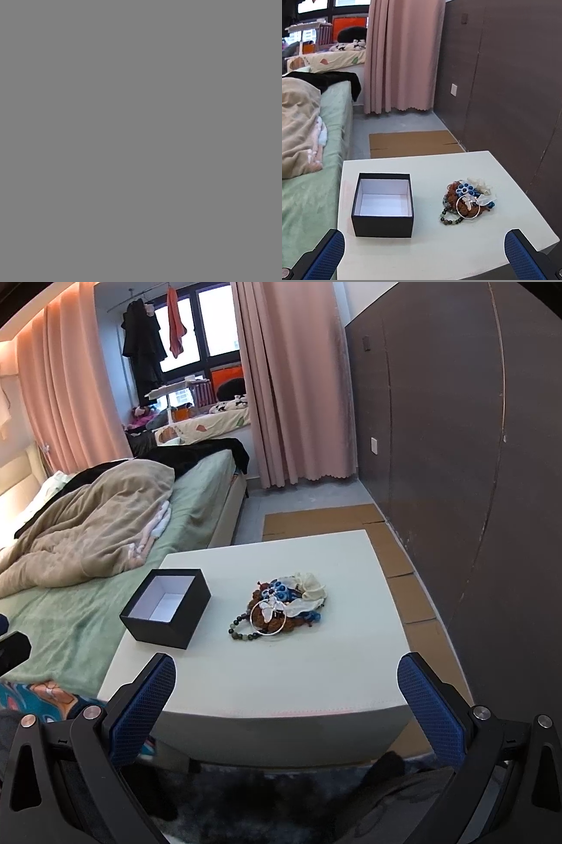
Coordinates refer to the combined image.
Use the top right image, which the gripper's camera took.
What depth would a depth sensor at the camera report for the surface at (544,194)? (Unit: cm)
approximately 74.4 cm
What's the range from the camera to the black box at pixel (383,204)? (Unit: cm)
approximately 39.1 cm
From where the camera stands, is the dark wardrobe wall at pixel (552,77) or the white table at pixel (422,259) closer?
the white table
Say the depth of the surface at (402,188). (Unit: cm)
approximately 41.3 cm
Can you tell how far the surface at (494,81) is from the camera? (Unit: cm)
approximately 109.2 cm
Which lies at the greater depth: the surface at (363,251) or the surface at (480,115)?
the surface at (480,115)
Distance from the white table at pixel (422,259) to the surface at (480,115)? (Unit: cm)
approximately 111.1 cm
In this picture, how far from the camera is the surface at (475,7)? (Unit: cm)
approximately 117.4 cm
